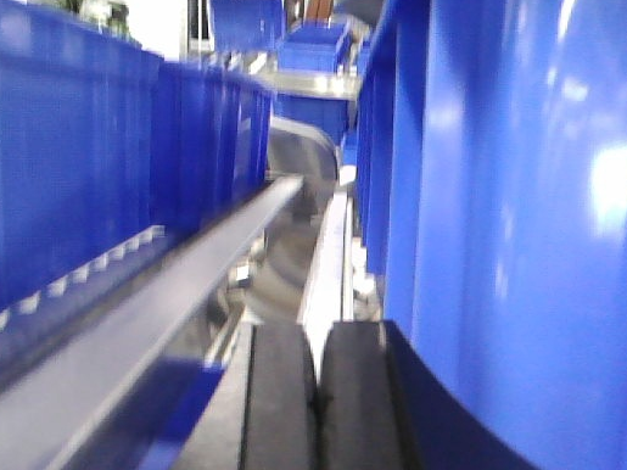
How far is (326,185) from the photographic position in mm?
955

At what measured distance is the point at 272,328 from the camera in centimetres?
10.5

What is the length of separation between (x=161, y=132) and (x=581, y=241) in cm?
51.6

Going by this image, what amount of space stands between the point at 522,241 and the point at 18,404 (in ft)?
0.634

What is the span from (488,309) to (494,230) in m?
0.026

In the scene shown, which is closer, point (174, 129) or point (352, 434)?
point (352, 434)

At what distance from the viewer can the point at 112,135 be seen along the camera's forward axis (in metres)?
0.459

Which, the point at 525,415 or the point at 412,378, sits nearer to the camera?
the point at 412,378

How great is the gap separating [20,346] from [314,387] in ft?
0.856

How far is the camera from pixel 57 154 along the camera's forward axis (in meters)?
0.361

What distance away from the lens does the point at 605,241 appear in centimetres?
14.1

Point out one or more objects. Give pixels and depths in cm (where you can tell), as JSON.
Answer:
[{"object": "steel rail", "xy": [168, 278]}, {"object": "glossy blue wall", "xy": [532, 205], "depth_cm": 15.7}]

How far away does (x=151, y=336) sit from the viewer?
28.2 cm

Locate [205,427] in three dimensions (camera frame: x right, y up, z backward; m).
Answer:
(-0.014, -0.026, -0.083)

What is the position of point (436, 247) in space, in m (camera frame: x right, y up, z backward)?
(0.041, -0.004, -0.201)

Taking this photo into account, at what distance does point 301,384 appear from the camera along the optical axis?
0.093 m

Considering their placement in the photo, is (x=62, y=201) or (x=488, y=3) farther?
(x=62, y=201)

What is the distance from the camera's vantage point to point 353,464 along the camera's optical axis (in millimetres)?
77
